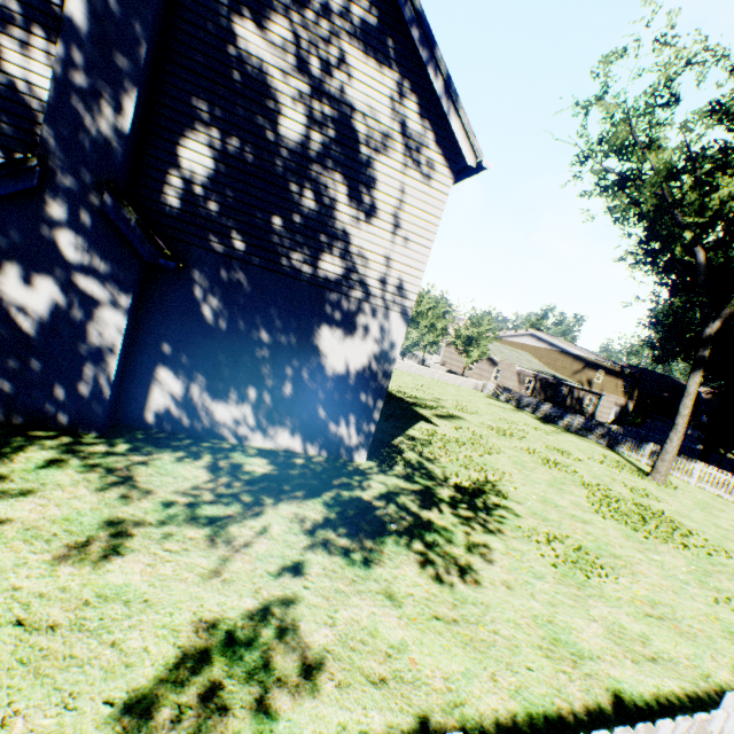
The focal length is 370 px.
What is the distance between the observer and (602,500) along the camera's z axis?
11.4 m

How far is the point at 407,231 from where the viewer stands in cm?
775

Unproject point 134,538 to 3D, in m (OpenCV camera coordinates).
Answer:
(-2.64, 1.95, 4.18)

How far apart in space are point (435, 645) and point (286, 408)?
16.2ft

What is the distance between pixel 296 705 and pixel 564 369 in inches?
1990

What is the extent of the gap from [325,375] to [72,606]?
5.28m

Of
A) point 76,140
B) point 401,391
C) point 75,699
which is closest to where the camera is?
point 75,699

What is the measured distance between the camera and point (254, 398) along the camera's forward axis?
746cm

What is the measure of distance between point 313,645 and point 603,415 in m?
52.9

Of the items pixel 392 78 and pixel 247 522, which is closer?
pixel 247 522

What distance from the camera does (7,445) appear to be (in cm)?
515

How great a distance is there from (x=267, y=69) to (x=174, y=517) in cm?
733

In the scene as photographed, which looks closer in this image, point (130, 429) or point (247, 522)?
point (247, 522)

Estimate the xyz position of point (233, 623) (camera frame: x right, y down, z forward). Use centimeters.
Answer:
(-128, 245, 351)

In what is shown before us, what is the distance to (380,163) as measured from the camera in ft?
23.9

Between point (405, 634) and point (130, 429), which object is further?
point (130, 429)

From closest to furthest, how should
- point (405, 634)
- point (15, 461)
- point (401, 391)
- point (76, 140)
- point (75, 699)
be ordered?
point (75, 699)
point (405, 634)
point (15, 461)
point (76, 140)
point (401, 391)

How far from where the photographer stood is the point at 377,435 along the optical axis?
36.1 feet

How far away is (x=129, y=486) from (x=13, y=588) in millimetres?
1891

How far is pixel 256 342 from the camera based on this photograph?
725 cm

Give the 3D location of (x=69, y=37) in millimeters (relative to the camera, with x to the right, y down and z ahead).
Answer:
(-4099, -4541, 5055)

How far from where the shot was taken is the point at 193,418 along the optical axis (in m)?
7.17

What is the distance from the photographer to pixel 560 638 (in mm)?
4676
